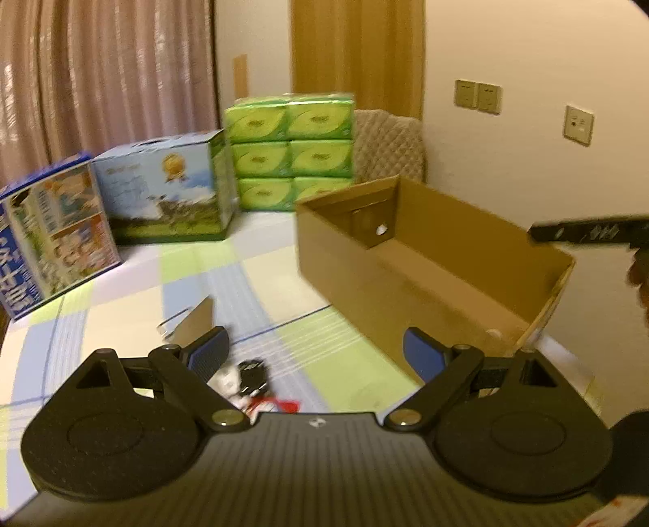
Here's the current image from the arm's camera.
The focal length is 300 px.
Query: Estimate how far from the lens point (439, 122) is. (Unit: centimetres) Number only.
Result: 88.7
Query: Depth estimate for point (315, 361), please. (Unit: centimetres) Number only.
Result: 34.2
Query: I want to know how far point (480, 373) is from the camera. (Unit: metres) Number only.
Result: 0.082
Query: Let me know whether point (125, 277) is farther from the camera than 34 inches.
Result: No.
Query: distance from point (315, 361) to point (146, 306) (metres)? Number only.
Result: 0.277
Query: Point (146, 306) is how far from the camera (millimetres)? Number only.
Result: 414
